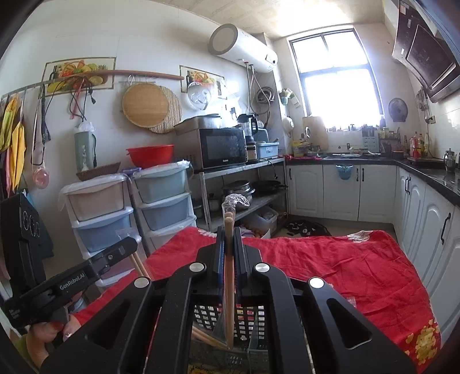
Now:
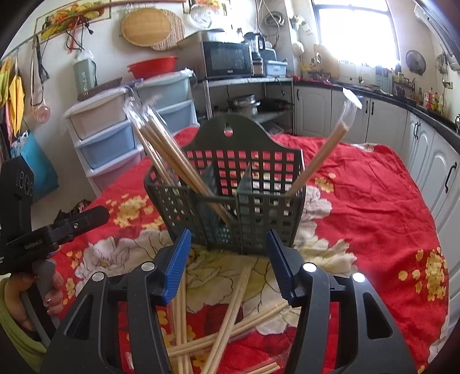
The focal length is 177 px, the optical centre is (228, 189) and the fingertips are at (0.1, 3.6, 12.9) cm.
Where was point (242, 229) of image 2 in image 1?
[249, 355]
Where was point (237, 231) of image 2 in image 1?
[245, 357]
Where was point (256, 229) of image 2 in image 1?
[263, 353]
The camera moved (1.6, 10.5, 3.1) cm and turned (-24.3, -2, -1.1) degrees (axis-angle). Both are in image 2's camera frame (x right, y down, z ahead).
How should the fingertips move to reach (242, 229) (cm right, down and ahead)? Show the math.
Match in image 1: (249, 355)
Lens distortion: too large to triangulate
Estimated depth ≈ 18.9 cm
Right of the camera = (x − centre x) × depth / focal length = (242 − 228) × 18.9 / 177 = 1.5 cm
Down from the camera = (y − centre y) × depth / focal length = (229 − 189) × 18.9 / 177 = 4.3 cm
From the fingertips = (right, down, depth) − fingertips = (1.5, 4.3, 18.9) − (0.1, 3.6, 12.9) = (1.4, 0.7, 6.0) cm
If I closed now, would that point be between the fingertips? no
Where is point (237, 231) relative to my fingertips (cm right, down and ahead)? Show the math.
Match in image 1: (245, 357)
Lens distortion: too large to triangulate
Estimated depth ≈ 19.5 cm
Right of the camera ≈ 1.1 cm
Down from the camera ≈ 4.8 cm
From the fingertips = (right, down, depth) − fingertips = (1.1, 4.8, 19.5) − (0.1, 3.6, 12.9) = (1.0, 1.2, 6.6) cm
If I closed now, would that point be between the fingertips? no
